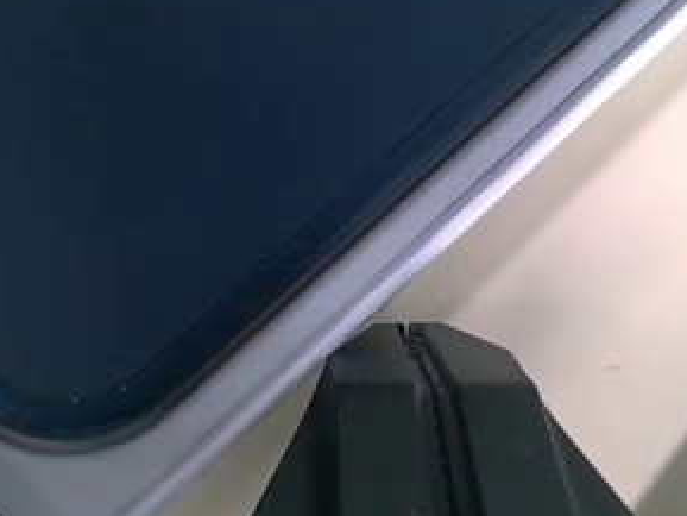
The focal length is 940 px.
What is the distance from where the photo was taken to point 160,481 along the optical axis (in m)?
0.08

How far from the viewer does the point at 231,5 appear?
0.10 m

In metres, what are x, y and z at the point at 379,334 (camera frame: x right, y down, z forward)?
(0.003, 0.007, 0.091)

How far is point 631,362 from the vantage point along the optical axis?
117mm

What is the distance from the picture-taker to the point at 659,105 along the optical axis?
0.12 m

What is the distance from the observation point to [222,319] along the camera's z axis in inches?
3.48

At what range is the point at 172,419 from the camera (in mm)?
86

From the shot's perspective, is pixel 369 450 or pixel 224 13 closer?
pixel 369 450

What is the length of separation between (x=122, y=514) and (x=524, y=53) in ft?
0.21

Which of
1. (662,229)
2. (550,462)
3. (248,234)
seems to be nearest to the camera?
(550,462)

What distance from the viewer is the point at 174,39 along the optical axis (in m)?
0.09

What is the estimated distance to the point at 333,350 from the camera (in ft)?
0.29

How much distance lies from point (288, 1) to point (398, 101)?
1.5 cm

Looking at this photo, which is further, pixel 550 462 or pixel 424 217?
pixel 424 217

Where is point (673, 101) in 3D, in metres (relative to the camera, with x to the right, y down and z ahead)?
(0.044, -0.021, 0.126)

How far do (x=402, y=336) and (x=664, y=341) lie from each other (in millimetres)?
46

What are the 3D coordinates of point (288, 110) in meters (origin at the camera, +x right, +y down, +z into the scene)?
(-0.006, -0.015, 0.095)

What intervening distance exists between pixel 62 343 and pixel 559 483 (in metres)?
0.05

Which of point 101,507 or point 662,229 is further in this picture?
point 662,229

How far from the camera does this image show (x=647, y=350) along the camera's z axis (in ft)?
0.39

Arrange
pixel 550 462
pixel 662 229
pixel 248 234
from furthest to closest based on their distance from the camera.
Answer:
pixel 662 229, pixel 248 234, pixel 550 462

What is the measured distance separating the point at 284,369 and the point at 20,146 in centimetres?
3.3
